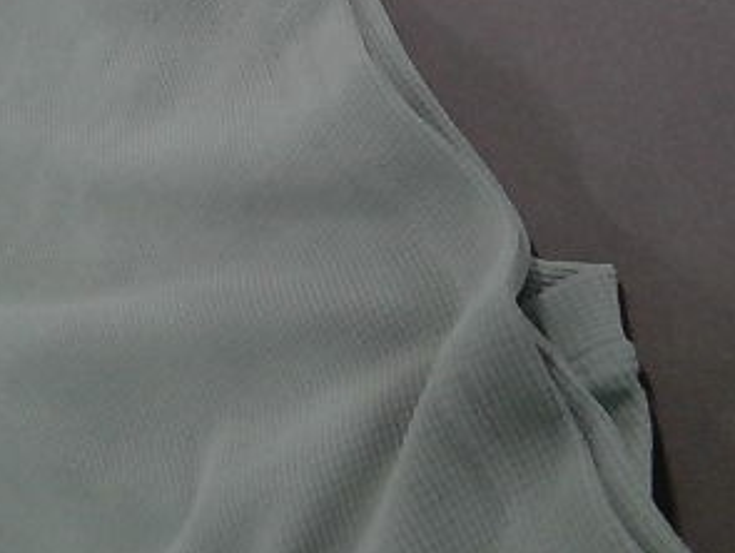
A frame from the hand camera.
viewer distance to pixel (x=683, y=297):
25.3 cm
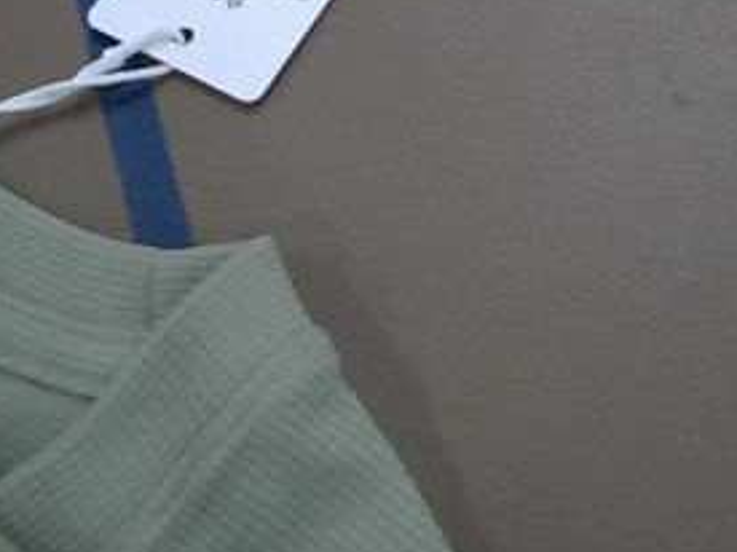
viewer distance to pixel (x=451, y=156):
20.9 cm
